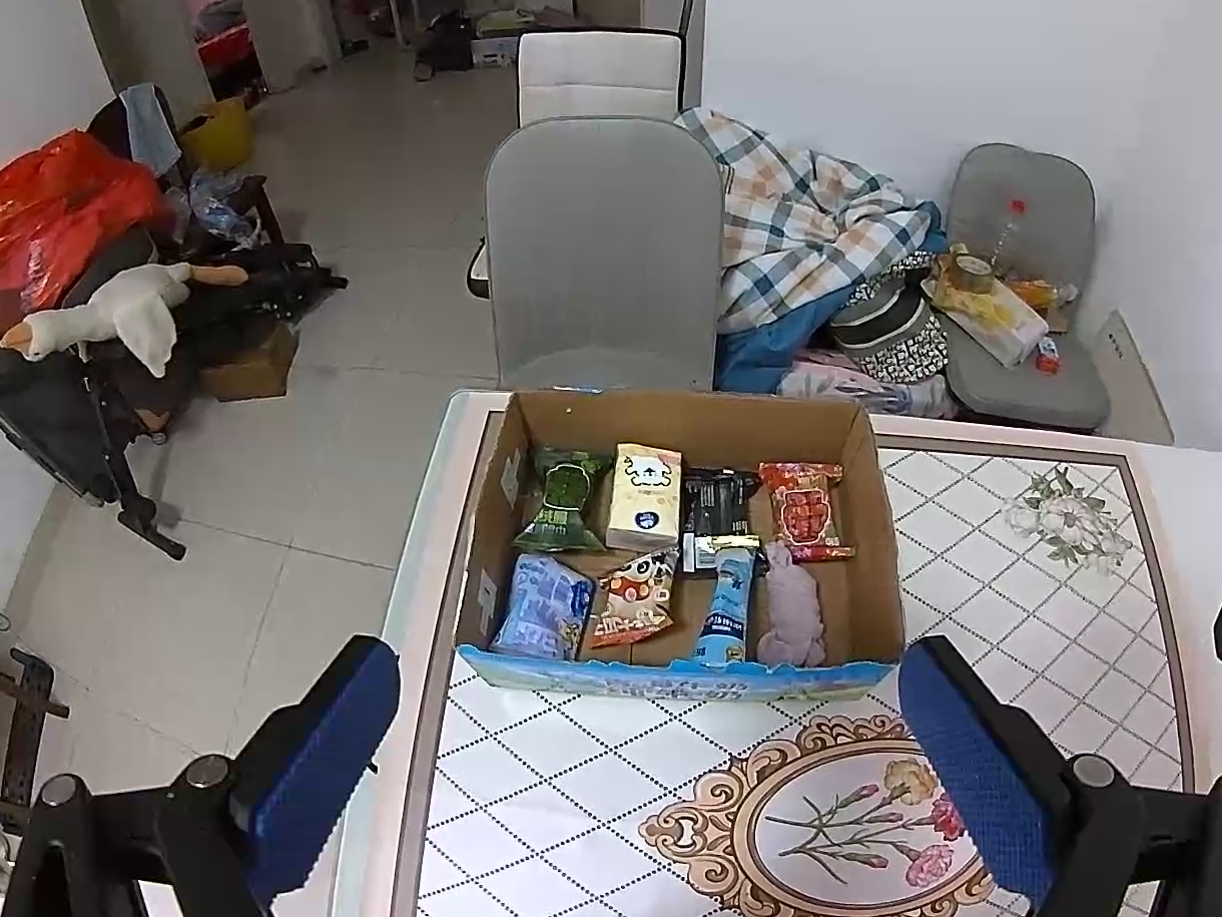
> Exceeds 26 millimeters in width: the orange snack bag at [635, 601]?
yes
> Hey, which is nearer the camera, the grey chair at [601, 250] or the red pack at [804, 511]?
the red pack
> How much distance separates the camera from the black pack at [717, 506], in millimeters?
572 millimeters
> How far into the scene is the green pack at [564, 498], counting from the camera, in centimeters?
54.7 centimeters
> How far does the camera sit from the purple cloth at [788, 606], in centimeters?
49.9 centimeters
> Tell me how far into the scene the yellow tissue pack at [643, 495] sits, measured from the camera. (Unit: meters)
0.553 meters
